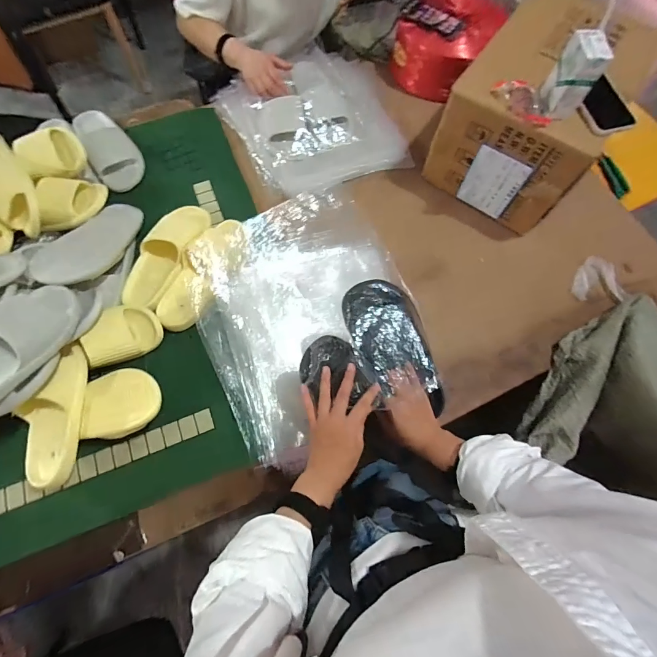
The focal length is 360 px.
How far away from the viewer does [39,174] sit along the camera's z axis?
2.313ft

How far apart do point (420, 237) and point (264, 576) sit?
0.857 metres

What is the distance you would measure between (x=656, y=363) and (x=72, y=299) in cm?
103.2

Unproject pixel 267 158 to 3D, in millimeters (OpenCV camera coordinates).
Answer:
(-141, -391, 835)

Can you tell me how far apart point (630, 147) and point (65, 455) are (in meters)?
1.505

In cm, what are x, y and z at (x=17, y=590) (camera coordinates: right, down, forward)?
(-49.3, 41.5, 57.4)

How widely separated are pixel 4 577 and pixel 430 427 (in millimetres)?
725

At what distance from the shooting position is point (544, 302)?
778 mm

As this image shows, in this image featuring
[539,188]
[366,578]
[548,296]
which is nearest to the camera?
[366,578]

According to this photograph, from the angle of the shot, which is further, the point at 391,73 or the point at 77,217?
the point at 391,73

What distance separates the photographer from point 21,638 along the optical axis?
0.992 metres

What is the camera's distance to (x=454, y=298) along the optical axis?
38.14 inches

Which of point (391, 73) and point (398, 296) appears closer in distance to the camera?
point (398, 296)

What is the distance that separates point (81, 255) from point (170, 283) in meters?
0.163

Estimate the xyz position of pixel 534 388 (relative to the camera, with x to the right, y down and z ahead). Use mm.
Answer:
(424, 124, 745)

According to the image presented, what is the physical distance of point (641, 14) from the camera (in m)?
1.749

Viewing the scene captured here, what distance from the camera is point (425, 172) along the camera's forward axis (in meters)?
0.832

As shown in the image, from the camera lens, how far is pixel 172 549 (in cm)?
113.0

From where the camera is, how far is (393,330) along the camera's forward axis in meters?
0.538

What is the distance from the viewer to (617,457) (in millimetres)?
690

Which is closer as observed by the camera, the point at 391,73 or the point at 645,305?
the point at 645,305

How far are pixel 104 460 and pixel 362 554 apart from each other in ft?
1.654

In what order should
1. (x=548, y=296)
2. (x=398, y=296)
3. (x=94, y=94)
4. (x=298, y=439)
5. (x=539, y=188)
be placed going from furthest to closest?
(x=94, y=94) > (x=548, y=296) > (x=539, y=188) > (x=298, y=439) > (x=398, y=296)
